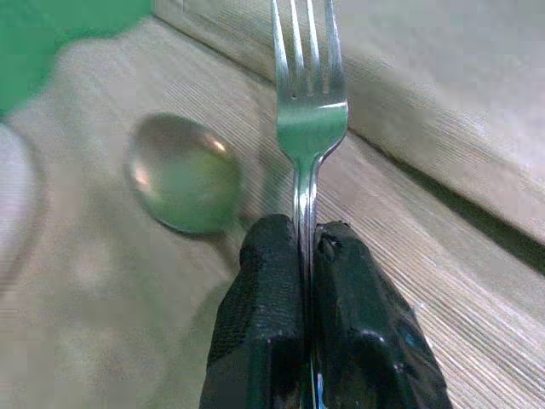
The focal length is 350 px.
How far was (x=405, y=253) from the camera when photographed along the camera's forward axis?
12.4 cm

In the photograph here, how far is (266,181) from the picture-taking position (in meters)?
0.141

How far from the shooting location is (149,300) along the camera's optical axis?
0.135 m

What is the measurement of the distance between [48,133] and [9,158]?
0.049 metres

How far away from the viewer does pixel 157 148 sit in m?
0.159

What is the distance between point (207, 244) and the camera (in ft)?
0.456

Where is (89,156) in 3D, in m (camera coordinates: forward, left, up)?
(0.175, 0.094, 0.023)

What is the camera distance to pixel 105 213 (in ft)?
0.520

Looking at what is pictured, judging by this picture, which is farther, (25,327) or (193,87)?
(193,87)

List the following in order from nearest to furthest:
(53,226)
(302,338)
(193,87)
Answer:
(302,338)
(53,226)
(193,87)

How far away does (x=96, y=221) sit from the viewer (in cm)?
15.8

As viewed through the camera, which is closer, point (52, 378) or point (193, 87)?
point (52, 378)

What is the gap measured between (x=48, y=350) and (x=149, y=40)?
172 millimetres

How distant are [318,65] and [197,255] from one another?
0.277 feet

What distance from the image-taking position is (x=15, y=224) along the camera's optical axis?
0.140 meters

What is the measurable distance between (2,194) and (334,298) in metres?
0.141

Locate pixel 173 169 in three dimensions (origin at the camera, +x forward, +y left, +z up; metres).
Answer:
(0.148, 0.044, 0.014)

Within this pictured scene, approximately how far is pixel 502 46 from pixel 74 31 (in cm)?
21.4

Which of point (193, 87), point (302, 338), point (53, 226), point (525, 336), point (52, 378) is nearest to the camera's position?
point (302, 338)

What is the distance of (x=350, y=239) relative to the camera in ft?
0.268

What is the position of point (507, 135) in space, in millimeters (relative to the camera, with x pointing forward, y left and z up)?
(133, -89, 26)

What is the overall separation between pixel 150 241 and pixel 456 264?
11.8 centimetres

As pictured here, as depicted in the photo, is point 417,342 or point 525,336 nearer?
point 417,342
